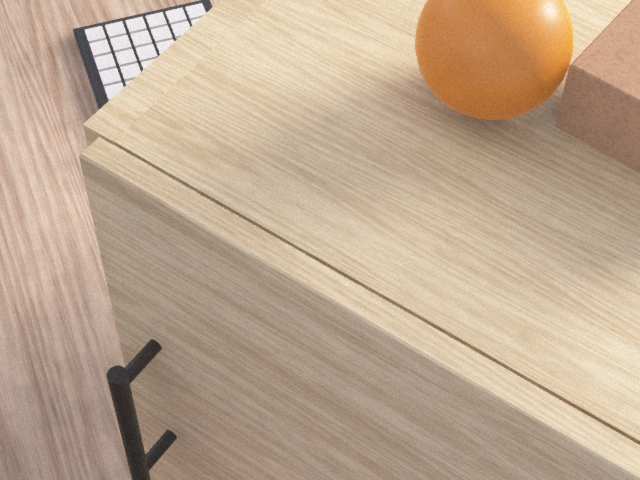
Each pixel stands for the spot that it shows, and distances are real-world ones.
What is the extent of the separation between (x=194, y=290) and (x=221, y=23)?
134 mm

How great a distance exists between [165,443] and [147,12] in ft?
1.727

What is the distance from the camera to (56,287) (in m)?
0.949

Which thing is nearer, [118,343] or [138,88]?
[138,88]

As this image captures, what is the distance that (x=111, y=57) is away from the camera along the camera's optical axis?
3.539 feet

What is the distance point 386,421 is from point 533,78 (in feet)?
0.541

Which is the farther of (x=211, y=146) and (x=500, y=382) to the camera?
(x=211, y=146)

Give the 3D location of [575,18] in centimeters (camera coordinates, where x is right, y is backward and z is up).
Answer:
(12.8, -60.3, 11.1)

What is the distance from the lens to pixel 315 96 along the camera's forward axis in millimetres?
568

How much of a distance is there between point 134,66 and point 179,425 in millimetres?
459

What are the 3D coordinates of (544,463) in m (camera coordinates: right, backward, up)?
(0.090, -0.485, -0.090)

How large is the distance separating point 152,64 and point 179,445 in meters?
0.256

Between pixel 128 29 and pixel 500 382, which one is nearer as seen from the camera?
pixel 500 382

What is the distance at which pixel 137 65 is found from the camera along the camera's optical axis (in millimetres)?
1073

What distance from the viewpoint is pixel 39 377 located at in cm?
90.0

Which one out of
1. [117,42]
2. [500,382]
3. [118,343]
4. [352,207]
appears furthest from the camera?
[117,42]

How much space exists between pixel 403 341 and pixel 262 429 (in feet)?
0.561

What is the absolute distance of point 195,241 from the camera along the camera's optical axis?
53.5 centimetres

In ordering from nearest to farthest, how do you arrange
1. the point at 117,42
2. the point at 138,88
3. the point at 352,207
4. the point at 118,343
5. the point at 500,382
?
the point at 500,382, the point at 352,207, the point at 138,88, the point at 118,343, the point at 117,42

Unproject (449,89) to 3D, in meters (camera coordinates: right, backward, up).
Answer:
(0.057, -0.530, 0.066)

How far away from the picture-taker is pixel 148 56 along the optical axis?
1080 millimetres

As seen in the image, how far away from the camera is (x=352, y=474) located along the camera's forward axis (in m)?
0.605

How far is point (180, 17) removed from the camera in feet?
3.646
